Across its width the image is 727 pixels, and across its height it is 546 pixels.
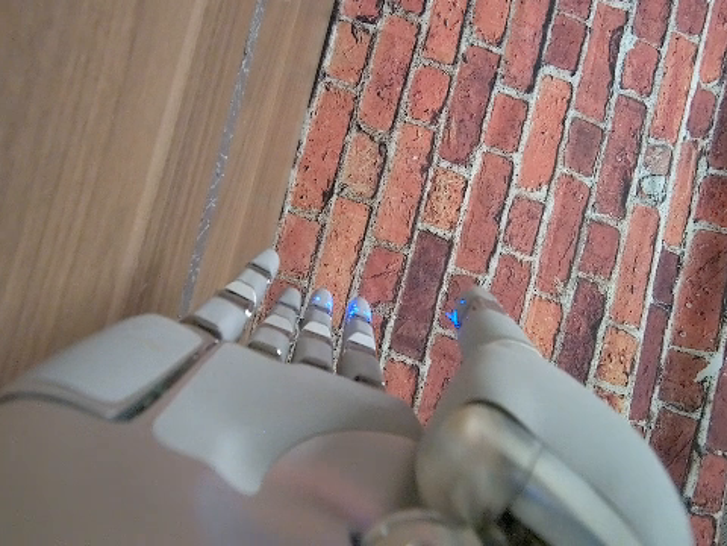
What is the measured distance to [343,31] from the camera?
0.55 m

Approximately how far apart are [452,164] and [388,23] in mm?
235

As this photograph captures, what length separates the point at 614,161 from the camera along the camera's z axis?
23.24 inches

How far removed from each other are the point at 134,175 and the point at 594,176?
25.85 inches

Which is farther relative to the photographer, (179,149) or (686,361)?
(686,361)

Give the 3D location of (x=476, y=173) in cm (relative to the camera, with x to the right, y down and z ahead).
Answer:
(17.9, -14.6, 55.5)

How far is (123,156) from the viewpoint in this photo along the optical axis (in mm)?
153

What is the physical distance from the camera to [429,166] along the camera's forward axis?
0.55 meters

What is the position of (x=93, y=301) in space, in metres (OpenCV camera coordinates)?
(-0.129, 0.012, 0.153)

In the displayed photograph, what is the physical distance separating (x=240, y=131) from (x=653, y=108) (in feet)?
2.27

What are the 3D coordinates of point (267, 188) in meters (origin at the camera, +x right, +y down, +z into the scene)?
(-0.120, -0.096, 0.416)

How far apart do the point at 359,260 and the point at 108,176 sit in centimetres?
39.4

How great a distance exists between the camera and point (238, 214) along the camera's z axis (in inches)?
13.09

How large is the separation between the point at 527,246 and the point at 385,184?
0.25m

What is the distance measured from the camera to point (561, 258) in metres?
0.56

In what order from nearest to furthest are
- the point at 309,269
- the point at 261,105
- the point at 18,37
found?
the point at 18,37 → the point at 261,105 → the point at 309,269

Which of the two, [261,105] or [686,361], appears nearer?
[261,105]

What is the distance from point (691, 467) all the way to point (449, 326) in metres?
0.45

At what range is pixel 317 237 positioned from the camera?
1.713 feet

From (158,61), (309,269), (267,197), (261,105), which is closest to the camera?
(158,61)

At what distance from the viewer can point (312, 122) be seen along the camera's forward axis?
0.54m

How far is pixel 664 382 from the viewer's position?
0.59m

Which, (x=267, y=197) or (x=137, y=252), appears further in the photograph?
(x=267, y=197)
